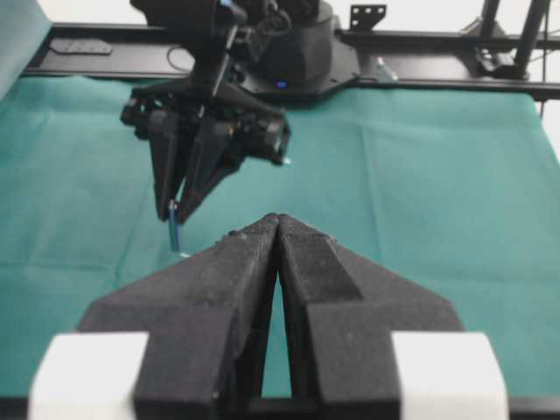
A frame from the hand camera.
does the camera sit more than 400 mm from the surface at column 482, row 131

Yes.

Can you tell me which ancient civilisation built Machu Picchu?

The Inca

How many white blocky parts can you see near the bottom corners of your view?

I can see two white blocky parts.

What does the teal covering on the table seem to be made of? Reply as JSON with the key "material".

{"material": "fabric"}

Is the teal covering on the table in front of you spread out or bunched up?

Spread out

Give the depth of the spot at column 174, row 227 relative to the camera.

Approximately 452 mm.

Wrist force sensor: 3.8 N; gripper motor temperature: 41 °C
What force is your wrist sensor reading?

My wrist force sensor is reading 3.8 N.

